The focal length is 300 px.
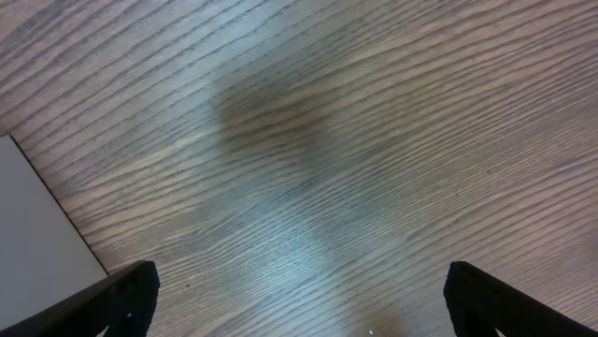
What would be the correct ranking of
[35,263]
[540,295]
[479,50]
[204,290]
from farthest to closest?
[540,295], [204,290], [479,50], [35,263]

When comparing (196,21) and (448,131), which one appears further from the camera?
(448,131)

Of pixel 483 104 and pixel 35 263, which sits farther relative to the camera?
pixel 483 104

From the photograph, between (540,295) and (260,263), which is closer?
(260,263)

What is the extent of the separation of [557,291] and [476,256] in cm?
11.3

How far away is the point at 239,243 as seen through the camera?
26.3 centimetres

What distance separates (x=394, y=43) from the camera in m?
0.224

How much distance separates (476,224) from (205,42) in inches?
11.04

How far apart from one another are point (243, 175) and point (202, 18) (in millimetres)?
117

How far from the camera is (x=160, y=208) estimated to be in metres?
0.245

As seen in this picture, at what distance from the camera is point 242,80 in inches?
8.70

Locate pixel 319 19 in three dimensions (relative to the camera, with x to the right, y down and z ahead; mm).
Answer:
(16, -105, 214)

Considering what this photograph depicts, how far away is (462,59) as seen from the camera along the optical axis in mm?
233

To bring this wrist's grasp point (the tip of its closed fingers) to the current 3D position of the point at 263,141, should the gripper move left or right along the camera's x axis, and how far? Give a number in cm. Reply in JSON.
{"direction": "left", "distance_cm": 2.5}

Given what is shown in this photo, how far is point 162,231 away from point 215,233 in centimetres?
4.4

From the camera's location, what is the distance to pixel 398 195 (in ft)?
0.867

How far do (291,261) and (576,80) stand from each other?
0.934 feet

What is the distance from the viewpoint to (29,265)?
19.2cm

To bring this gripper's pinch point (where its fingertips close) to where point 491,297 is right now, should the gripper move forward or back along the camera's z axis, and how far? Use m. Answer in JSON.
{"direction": "back", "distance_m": 0.024}

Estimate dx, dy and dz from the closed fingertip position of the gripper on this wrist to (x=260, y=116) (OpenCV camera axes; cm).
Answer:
(-2.7, -7.3, 13.6)

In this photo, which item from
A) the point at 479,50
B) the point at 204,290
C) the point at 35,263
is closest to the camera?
the point at 35,263

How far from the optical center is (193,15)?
0.671 feet

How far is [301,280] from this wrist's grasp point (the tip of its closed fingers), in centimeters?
20.0

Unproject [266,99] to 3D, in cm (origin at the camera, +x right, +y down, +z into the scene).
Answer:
(-2.2, -5.0, 22.7)

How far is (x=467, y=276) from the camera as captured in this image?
0.081m

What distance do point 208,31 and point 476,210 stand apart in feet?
0.893

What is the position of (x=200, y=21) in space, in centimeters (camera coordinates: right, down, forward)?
(-6.5, -10.0, 20.6)
